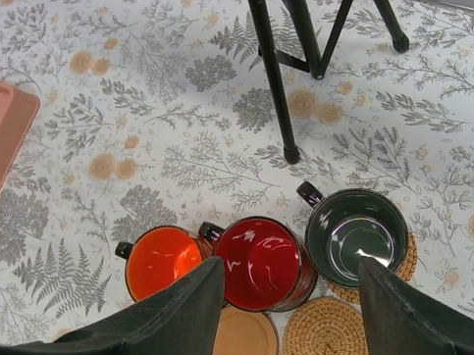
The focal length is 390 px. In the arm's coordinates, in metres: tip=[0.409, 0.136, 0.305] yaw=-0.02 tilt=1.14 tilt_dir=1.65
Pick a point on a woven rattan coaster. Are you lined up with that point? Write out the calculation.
Woven rattan coaster: pixel (326, 350)
Where the gripper would land if lowered straight down: (352, 297)
Gap right in the picture ≈ -0.030 m
Gap up in the picture ≈ -0.055 m
Picture right, in the arm's axes = (cos(yaw), sin(yaw)) = (cos(-0.02), sin(-0.02)) = (1.000, -0.020)
Picture up, in the arm's axes = (-sin(yaw), cos(yaw)) = (0.020, 1.000)
Move = gap right · picture right + gap up · picture up = -0.030 · (1.000, -0.020) + (-0.055) · (0.020, 1.000) = (-0.031, -0.054) m
New position = tip + move = (0.409, 0.136) + (-0.031, -0.054) = (0.378, 0.082) m
Length of the move = √((-0.031)² + (-0.054)²) = 0.062 m
Lined up (within 0.02 m)? 0.062 ≥ 0.02, so no
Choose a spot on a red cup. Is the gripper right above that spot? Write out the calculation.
Red cup: pixel (271, 275)
Where the gripper would land if lowered straight down: (352, 297)
Gap right in the picture ≈ -0.088 m
Gap up in the picture ≈ 0.025 m
Picture right, in the arm's axes = (cos(yaw), sin(yaw)) = (cos(-0.02), sin(-0.02)) = (1.000, -0.020)
Picture up, in the arm's axes = (-sin(yaw), cos(yaw)) = (0.020, 1.000)
Move = gap right · picture right + gap up · picture up = -0.088 · (1.000, -0.020) + 0.025 · (0.020, 1.000) = (-0.087, 0.027) m
New position = tip + move = (0.409, 0.136) + (-0.087, 0.027) = (0.322, 0.163) m
Length of the move = √((-0.087)² + 0.027²) = 0.091 m
Lined up (within 0.02 m)? 0.091 ≥ 0.02, so no
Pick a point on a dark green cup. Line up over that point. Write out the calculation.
Dark green cup: pixel (354, 225)
Where the gripper would land if lowered straight down: (352, 297)
Gap right in the picture ≈ 0.008 m
Gap up in the picture ≈ 0.074 m
Picture right, in the arm's axes = (cos(yaw), sin(yaw)) = (cos(-0.02), sin(-0.02)) = (1.000, -0.020)
Picture up, in the arm's axes = (-sin(yaw), cos(yaw)) = (0.020, 1.000)
Move = gap right · picture right + gap up · picture up = 0.008 · (1.000, -0.020) + 0.074 · (0.020, 1.000) = (0.009, 0.074) m
New position = tip + move = (0.409, 0.136) + (0.009, 0.074) = (0.418, 0.210) m
Length of the move = √(0.009² + 0.074²) = 0.075 m
Lined up before moving (within 0.02 m)? 0.075 ≥ 0.02, so no
